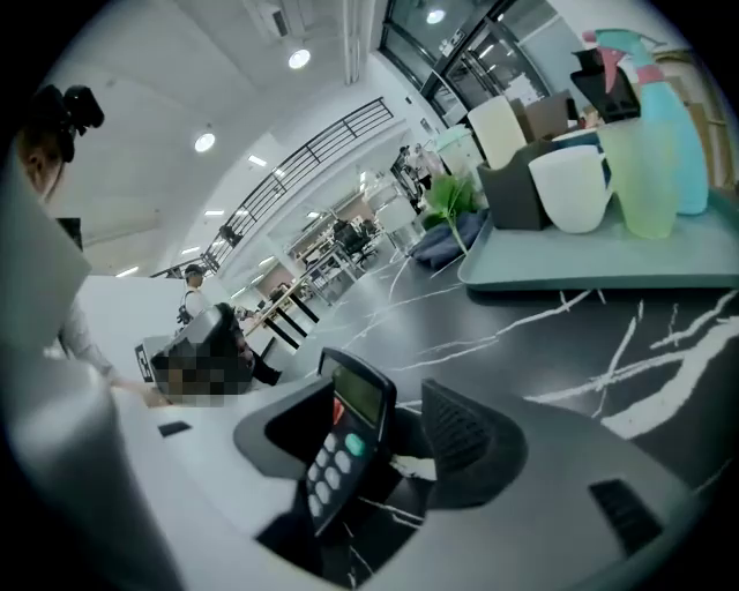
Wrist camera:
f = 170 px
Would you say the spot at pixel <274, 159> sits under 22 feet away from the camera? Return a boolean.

true

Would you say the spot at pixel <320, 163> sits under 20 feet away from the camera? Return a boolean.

true

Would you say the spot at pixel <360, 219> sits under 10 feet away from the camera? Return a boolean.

false

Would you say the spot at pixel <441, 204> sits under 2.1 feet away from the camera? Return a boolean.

true

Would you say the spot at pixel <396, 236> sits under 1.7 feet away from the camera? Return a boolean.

true

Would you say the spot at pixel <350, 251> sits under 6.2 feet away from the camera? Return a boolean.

false

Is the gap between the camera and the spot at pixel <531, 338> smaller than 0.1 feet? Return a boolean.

false

